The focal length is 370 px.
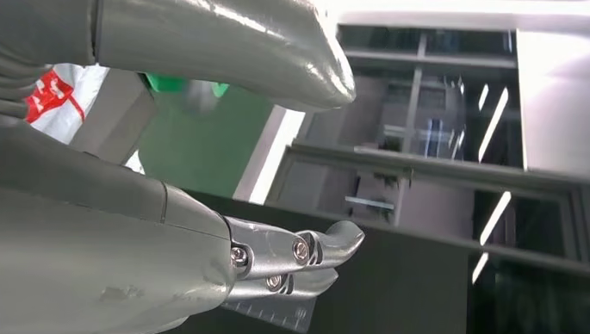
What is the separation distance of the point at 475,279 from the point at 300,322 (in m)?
0.11

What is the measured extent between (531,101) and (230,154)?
2.49 metres

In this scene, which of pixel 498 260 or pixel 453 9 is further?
pixel 453 9

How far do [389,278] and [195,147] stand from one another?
396mm

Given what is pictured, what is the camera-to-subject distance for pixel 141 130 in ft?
1.43

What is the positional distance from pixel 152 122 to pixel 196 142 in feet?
0.38

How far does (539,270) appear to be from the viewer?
0.782 feet

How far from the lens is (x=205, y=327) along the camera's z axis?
244mm

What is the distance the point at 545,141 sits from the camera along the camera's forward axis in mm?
2326

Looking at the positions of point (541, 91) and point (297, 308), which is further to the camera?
point (541, 91)

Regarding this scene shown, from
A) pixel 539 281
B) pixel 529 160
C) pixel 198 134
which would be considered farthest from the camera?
pixel 529 160

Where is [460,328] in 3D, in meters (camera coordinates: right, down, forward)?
(0.096, 0.094, 0.225)

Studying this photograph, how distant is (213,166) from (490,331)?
0.49 meters

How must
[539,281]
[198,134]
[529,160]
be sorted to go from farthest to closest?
1. [529,160]
2. [198,134]
3. [539,281]

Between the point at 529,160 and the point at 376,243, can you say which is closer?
the point at 376,243

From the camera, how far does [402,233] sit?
0.863 feet

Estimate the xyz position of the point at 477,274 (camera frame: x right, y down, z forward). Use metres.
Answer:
(0.114, 0.067, 0.241)

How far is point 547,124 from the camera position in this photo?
7.824 feet

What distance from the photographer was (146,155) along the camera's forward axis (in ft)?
1.48

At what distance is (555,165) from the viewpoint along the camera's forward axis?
2.23 m

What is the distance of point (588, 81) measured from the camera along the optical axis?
249.4 centimetres

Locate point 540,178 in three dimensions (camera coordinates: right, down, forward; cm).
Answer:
(141.2, 6.5, 221.7)

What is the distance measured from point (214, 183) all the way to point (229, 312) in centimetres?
41.6
